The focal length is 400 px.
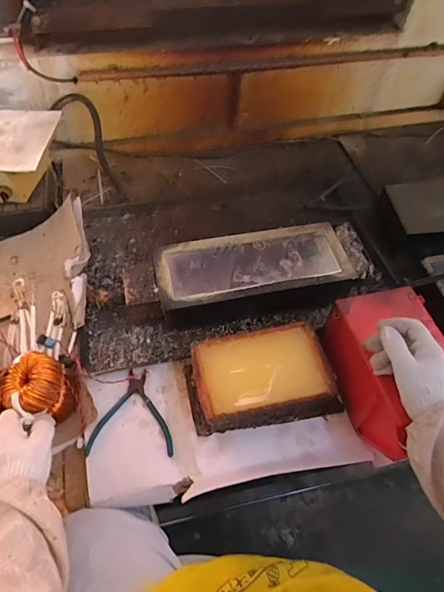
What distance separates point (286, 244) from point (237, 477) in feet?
1.327

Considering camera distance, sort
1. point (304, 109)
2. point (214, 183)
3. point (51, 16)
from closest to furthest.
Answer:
point (51, 16) → point (214, 183) → point (304, 109)

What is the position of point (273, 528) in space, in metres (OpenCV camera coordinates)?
(0.148, 0.675, 1.172)

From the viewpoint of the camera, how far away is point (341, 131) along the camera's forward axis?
1.128m

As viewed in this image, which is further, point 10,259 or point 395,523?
point 395,523

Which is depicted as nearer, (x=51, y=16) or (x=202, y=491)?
(x=202, y=491)

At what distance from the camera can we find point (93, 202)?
3.028 ft

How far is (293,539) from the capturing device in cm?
116.6

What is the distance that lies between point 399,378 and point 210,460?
0.941 ft

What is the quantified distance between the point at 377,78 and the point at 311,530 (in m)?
1.299

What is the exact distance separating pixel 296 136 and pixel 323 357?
0.720 meters

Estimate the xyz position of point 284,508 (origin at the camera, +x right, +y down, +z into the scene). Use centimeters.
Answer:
(18.6, 63.0, 119.8)

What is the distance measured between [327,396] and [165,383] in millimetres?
256

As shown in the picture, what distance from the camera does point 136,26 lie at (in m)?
0.834

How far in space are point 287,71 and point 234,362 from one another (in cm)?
79.2

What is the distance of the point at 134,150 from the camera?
3.407ft

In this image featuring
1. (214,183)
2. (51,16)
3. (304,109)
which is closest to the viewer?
(51,16)

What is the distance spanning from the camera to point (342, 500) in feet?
3.971

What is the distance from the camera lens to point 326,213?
902 mm

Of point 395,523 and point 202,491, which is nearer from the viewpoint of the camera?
point 202,491

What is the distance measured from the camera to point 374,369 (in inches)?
21.32

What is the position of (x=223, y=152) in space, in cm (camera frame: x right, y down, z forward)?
(0.5, -37.9, 106.5)

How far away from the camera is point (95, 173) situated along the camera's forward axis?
0.978m
